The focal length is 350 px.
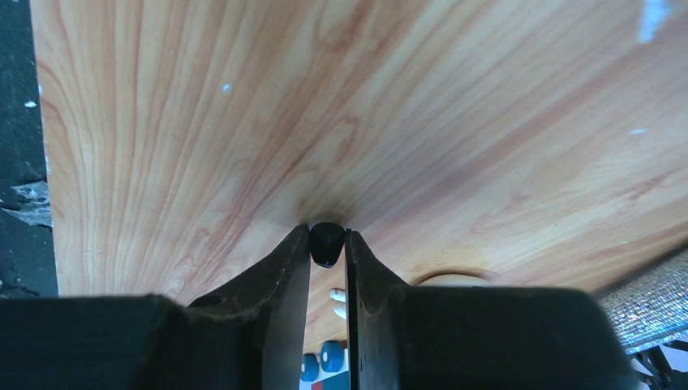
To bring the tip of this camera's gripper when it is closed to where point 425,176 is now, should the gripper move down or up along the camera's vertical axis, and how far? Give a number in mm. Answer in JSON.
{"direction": "up", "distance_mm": 24}

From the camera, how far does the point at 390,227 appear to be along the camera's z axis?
156mm

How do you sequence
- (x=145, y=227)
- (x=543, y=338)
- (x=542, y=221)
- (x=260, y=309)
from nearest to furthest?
(x=543, y=338)
(x=260, y=309)
(x=145, y=227)
(x=542, y=221)

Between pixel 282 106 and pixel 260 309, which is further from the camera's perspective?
pixel 282 106

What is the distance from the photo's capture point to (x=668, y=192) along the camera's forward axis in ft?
0.484

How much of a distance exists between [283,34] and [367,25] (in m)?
0.019

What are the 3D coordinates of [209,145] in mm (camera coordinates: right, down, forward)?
(-39, -14, 105)

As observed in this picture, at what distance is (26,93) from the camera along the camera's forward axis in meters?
0.108

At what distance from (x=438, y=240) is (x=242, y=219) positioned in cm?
9.3

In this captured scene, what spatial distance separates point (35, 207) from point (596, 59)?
0.720 ft

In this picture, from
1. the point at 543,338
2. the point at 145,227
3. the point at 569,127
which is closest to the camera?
the point at 543,338

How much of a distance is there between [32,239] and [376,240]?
17.9 cm

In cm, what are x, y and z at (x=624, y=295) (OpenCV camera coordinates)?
(18.9, 6.8, 23.0)

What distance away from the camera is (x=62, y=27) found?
72 mm

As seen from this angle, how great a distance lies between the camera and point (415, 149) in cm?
11.3

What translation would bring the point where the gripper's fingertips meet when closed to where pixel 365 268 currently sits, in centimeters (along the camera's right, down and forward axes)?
(1.3, 0.3, -5.4)

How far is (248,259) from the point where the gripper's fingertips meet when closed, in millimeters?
49

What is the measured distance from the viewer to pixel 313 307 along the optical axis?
0.246 metres

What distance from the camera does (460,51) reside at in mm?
84

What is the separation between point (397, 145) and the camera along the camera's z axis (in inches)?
4.37

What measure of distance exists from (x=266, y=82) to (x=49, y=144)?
6.8 centimetres

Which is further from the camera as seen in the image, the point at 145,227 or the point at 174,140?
the point at 145,227

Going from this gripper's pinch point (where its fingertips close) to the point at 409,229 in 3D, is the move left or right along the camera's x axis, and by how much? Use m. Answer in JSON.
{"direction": "right", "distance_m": 0.037}

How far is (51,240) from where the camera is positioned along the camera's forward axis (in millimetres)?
183

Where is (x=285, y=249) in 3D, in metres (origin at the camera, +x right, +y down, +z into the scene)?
(-0.018, 0.018, 0.112)
